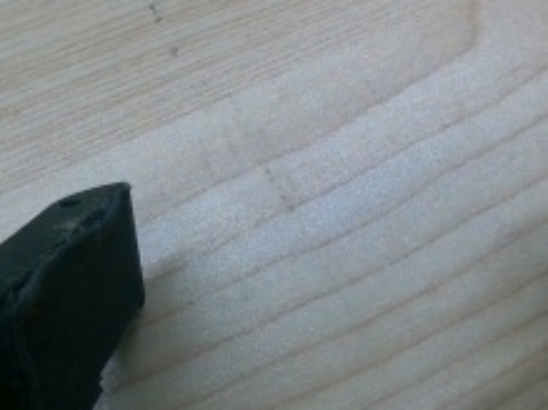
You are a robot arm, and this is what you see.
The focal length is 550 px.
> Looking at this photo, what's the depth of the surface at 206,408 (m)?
about 0.093 meters
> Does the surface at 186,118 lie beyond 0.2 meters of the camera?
no
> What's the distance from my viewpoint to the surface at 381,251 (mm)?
about 103 millimeters
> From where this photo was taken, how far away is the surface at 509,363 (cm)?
about 9.2 centimeters
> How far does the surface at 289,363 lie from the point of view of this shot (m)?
about 0.095 meters
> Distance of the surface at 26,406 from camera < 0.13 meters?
yes
